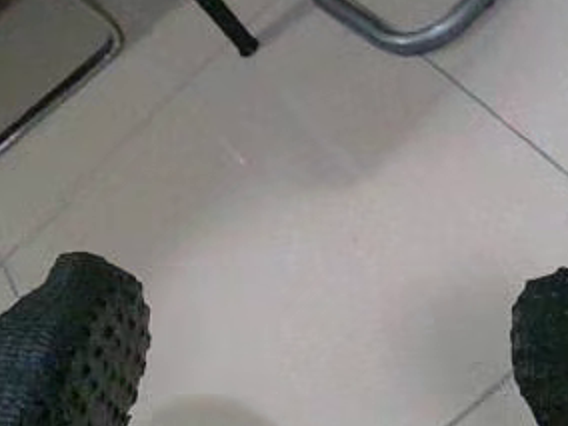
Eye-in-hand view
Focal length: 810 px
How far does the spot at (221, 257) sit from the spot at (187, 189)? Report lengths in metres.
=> 0.101 metres
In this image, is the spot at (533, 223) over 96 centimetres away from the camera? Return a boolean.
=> False
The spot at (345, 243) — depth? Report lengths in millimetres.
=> 789 millimetres
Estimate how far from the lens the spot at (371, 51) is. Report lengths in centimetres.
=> 86.4 centimetres
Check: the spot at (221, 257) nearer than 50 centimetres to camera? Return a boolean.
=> False
